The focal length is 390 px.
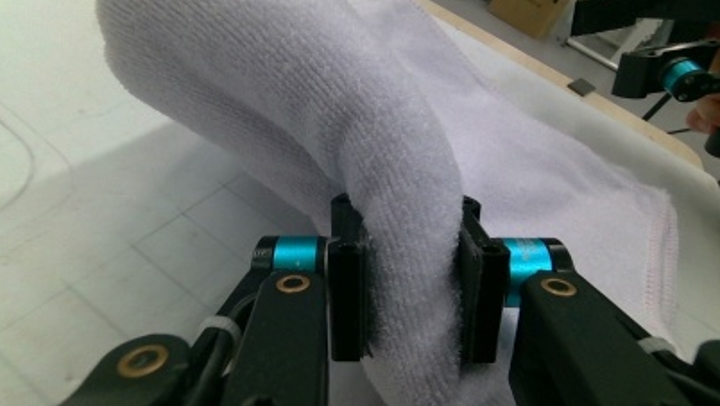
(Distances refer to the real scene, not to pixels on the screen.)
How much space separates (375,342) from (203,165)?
0.341 feet

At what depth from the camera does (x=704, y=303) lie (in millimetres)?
196

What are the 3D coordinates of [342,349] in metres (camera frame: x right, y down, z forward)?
(-0.003, 0.030, 0.079)

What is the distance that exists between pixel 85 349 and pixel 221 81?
76mm

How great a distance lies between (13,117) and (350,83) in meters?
0.13

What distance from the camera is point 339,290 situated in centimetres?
7.5

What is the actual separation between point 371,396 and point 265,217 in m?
0.07

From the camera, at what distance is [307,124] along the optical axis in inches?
3.39

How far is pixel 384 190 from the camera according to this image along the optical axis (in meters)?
0.08

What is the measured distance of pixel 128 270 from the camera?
0.11m

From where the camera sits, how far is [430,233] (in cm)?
8.1

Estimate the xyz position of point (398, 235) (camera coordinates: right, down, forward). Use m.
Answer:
(0.008, 0.007, 0.080)

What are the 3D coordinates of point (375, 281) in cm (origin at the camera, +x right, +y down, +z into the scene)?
(0.3, 1.6, 8.0)

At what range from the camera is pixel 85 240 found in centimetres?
11.6

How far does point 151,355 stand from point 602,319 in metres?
0.07

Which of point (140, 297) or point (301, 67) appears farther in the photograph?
point (140, 297)

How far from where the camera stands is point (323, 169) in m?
0.09

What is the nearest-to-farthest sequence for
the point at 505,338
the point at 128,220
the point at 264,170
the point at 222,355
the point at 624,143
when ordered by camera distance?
the point at 222,355 → the point at 505,338 → the point at 264,170 → the point at 128,220 → the point at 624,143

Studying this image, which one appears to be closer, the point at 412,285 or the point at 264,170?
the point at 412,285

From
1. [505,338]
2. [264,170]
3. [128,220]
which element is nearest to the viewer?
[505,338]

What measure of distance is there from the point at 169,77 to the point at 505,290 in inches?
3.43

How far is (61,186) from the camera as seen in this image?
12.5 centimetres

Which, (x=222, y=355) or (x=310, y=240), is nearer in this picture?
(x=222, y=355)
